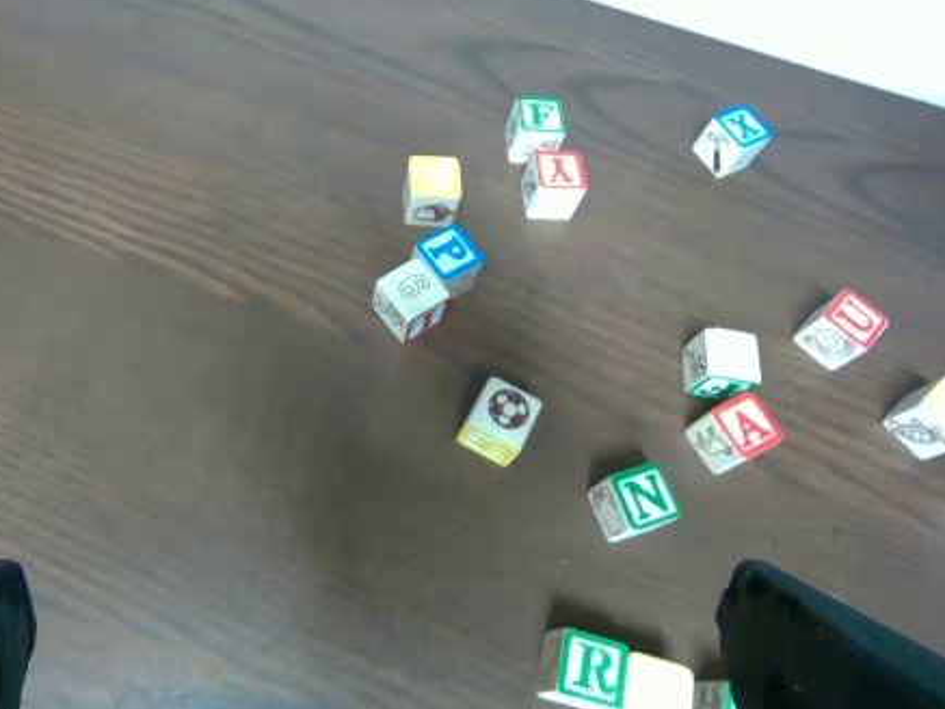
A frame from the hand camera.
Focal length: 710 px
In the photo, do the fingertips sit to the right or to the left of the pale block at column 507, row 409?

left

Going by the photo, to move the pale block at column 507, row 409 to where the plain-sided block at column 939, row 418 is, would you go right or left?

right

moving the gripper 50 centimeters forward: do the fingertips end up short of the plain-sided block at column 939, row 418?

no

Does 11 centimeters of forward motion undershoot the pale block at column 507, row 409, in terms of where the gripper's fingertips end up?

yes

